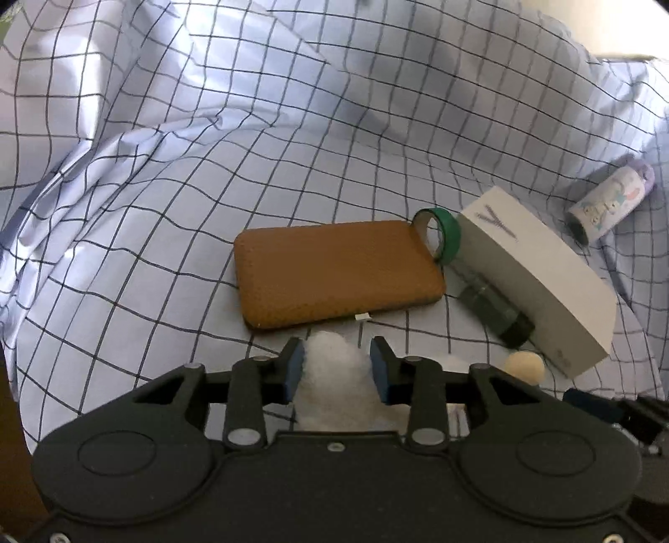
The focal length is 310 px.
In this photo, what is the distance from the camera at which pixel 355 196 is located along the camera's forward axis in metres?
0.294

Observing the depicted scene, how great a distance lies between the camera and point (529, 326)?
21.0cm

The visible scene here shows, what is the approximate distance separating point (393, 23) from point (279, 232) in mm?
282

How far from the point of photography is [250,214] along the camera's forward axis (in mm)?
252

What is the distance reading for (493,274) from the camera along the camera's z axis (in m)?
0.229

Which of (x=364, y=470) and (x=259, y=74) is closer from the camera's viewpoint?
(x=364, y=470)

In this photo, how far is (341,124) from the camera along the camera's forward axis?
0.369 metres

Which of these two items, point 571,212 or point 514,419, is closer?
point 514,419

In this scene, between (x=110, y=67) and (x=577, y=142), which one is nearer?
(x=110, y=67)

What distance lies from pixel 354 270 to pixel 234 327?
8.9 cm

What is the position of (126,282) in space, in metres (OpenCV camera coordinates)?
(-0.148, 0.008, 0.181)

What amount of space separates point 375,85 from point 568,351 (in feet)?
1.162

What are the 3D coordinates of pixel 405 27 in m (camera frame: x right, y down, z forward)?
(0.079, -0.283, 0.272)

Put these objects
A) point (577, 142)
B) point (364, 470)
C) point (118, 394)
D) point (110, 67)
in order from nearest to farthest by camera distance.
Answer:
1. point (364, 470)
2. point (118, 394)
3. point (110, 67)
4. point (577, 142)

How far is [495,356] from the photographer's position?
21.3 centimetres

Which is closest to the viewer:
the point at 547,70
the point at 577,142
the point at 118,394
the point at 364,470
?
the point at 364,470

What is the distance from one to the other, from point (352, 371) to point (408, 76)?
35.4cm

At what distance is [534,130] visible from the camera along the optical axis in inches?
13.28

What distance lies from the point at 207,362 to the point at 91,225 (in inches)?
6.11

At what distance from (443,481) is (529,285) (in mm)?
210

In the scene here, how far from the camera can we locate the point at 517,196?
38.3 centimetres

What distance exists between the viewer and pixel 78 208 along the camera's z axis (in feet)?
0.617

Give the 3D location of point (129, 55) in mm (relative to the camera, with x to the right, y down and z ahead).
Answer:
(-212, -221, 204)
